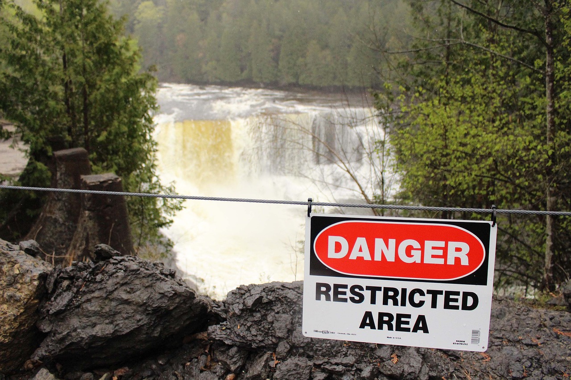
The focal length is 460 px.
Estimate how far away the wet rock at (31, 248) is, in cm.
321.1
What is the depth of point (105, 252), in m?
3.03
